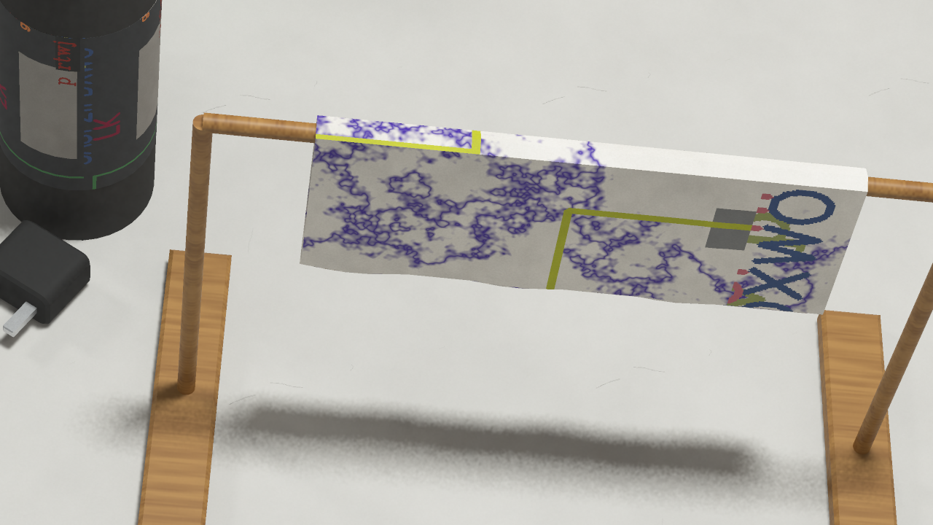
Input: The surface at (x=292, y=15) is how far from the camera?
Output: ~5 ft
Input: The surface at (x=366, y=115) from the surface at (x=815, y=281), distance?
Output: ~1 ft
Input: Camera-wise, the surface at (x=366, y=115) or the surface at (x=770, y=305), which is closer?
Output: the surface at (x=770, y=305)
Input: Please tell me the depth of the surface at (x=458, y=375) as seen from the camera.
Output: ~4 ft
